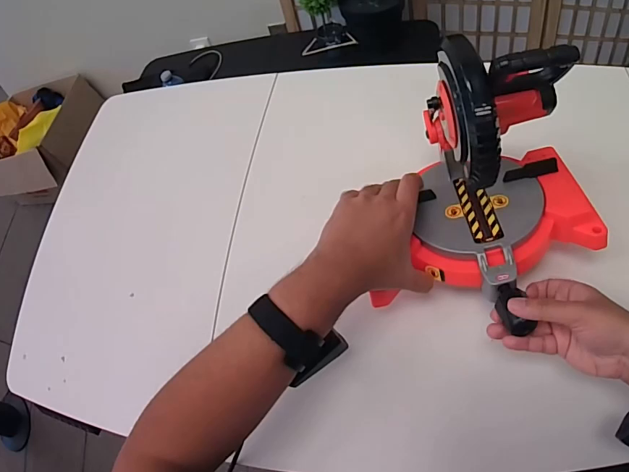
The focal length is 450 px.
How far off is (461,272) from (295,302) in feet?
0.547

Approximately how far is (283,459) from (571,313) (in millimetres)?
327

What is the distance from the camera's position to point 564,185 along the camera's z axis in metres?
0.422

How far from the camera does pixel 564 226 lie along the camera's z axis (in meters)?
0.407

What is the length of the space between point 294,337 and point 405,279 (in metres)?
0.124

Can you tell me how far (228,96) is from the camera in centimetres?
73.2

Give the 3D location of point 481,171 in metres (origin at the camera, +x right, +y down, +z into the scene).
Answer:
(0.135, -0.052, 0.340)

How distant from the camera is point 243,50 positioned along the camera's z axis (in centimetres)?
128.9

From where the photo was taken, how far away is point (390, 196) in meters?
0.421

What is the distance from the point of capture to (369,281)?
0.396 meters

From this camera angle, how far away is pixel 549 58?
0.286 m

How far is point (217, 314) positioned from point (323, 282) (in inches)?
8.57

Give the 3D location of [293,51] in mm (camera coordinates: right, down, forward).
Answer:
(-75, -506, 1169)

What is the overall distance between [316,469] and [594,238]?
1.256 ft

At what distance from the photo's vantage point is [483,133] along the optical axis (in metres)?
0.317

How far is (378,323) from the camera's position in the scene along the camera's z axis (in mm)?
483

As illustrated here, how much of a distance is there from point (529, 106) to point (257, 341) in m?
0.307

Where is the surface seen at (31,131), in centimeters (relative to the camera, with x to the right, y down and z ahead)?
(-119.8, -37.8, 152.7)
